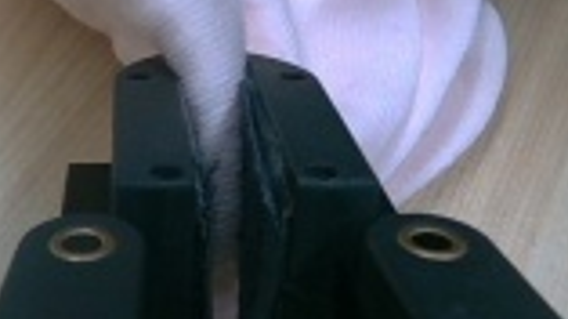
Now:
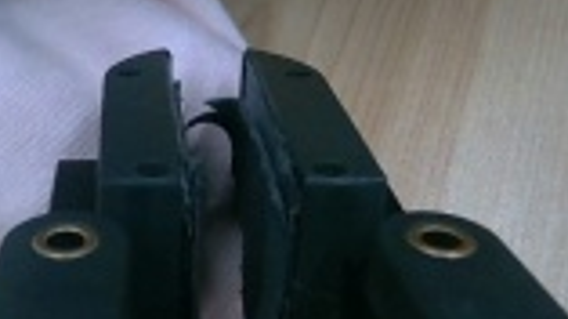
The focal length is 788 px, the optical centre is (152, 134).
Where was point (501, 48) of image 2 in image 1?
out of view
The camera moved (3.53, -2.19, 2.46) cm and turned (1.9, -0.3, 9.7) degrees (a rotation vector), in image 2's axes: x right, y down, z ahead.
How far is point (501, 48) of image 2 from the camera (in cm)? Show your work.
Same point in image 1: out of view, so can't triangulate
Depth by eye ≈ 14.1 cm
